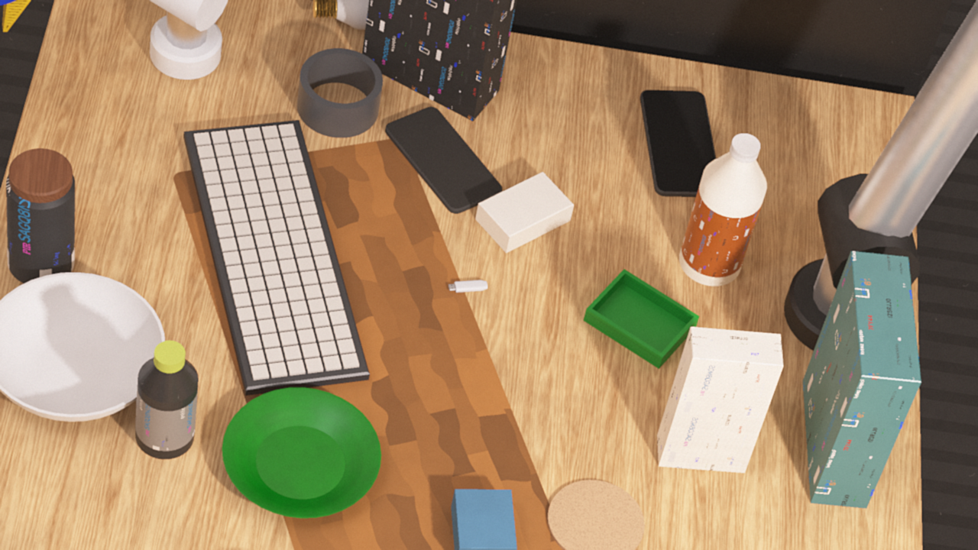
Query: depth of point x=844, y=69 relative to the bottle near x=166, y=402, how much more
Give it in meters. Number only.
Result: 0.6
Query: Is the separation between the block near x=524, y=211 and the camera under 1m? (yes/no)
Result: no
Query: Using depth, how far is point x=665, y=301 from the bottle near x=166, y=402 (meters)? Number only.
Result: 0.6
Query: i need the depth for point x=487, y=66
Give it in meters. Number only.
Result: 2.9
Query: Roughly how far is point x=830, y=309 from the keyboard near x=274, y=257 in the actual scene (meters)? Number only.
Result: 0.6
